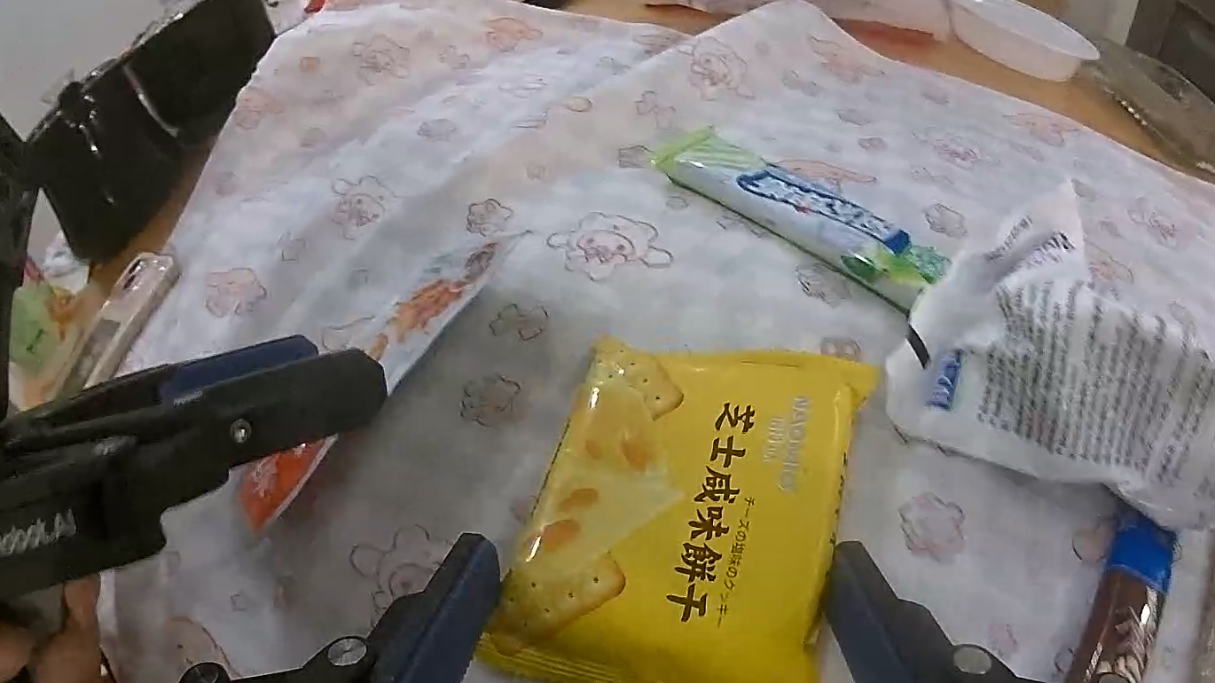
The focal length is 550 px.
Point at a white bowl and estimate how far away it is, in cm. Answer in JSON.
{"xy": [999, 27], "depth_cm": 26.3}
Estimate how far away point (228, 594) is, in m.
0.127
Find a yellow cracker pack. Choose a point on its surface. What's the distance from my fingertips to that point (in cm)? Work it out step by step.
Where the fingertips would meet: at (658, 556), depth ≈ 12.9 cm
Yellow cracker pack: at (673, 555), depth ≈ 11.4 cm
Forward = object depth - fingertip depth = 11.4 - 12.9 = -1.5 cm
Right of the fingertips ≈ 0.3 cm
Down from the fingertips ≈ -0.5 cm
Straight-line distance = √(forward² + right² + down²) = √((-1.5)² + 0.3² + (-0.5)²) = 1.6 cm
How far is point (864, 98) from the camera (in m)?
0.247
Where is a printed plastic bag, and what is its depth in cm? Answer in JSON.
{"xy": [1018, 367], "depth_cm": 12.3}
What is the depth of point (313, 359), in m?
0.107
